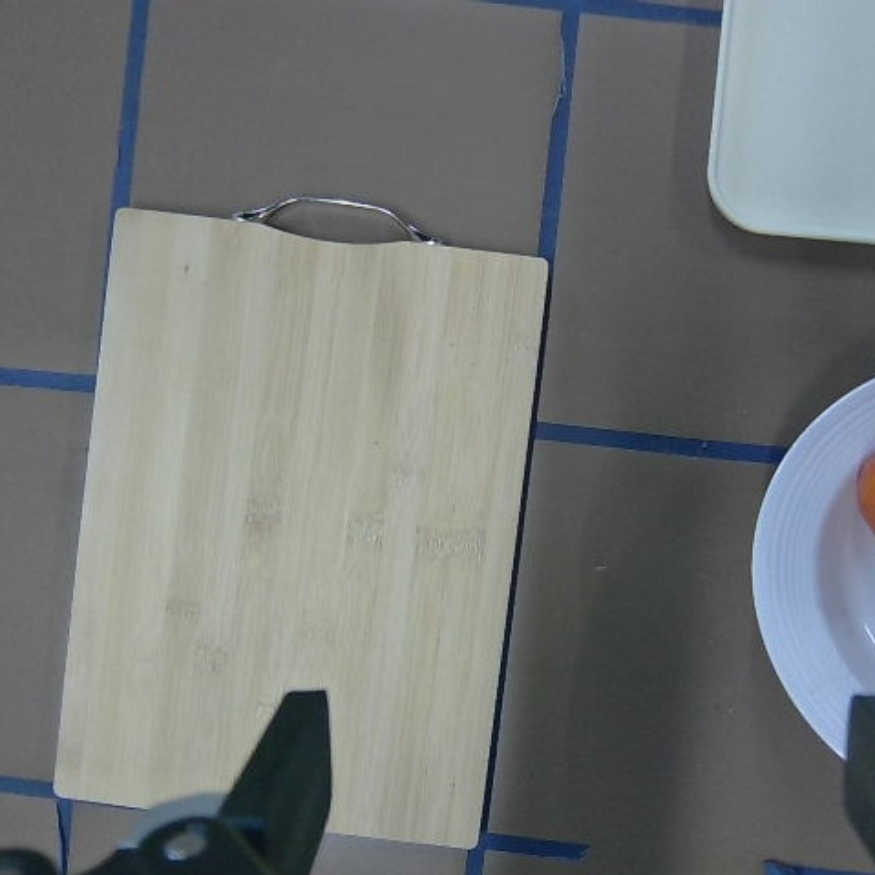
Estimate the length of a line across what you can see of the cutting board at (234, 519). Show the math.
Physical span: about 24.1 cm
Opposite edges: (85, 502), (511, 553)
Span in the image = sqrt((511 - 85)^2 + (553 - 502)^2) = 429 px
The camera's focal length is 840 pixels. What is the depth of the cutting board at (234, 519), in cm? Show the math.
Distance = focal length * physical span / span in the image = 840 * 24.1 / 429 = 47.2 cm
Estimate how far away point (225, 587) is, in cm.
47.5
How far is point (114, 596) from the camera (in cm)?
47.6
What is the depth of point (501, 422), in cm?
46.9
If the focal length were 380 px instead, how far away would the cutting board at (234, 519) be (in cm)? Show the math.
Distance = focal length * physical span / span in the image = 380 * 24.1 / 429 = 21.3 cm
